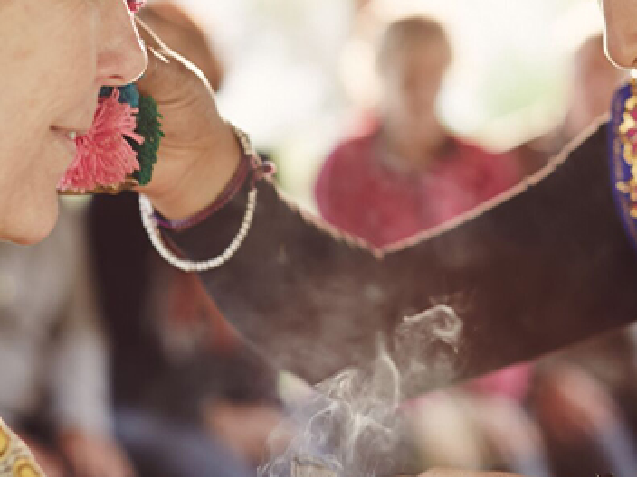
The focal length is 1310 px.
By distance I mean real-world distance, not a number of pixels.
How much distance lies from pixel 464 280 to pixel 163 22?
206cm

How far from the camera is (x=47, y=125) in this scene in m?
1.31

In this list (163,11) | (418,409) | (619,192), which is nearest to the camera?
(619,192)

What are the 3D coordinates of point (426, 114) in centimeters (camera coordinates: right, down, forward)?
(39, -45, 472)

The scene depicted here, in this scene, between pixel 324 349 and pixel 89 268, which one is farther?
pixel 89 268

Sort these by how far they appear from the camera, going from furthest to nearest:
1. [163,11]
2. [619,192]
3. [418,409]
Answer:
[418,409], [163,11], [619,192]

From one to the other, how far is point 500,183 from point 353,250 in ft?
9.47

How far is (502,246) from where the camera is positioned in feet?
6.41

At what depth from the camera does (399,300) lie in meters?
1.96

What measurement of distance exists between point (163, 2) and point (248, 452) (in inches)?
56.2

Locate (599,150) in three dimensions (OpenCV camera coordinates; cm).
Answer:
(43, -13, 196)

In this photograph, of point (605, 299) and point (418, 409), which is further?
point (418, 409)

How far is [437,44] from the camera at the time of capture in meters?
4.79

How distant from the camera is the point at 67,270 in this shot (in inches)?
161

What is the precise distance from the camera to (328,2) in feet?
23.6

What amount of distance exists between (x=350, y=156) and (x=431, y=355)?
276 cm

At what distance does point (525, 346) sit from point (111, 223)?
2.32 m

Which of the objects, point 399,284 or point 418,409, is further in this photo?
point 418,409

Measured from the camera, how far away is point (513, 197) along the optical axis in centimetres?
199

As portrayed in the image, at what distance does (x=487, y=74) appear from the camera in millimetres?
10835

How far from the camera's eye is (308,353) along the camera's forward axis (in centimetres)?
196

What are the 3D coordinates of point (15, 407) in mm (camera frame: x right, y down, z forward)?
(-905, 506, 4112)

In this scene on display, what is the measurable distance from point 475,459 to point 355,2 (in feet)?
6.95
